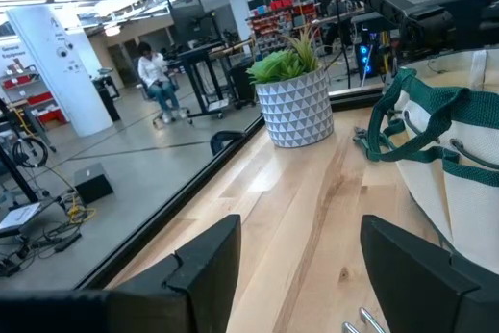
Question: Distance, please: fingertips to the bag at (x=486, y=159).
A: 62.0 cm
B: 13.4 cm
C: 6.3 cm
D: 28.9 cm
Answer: B

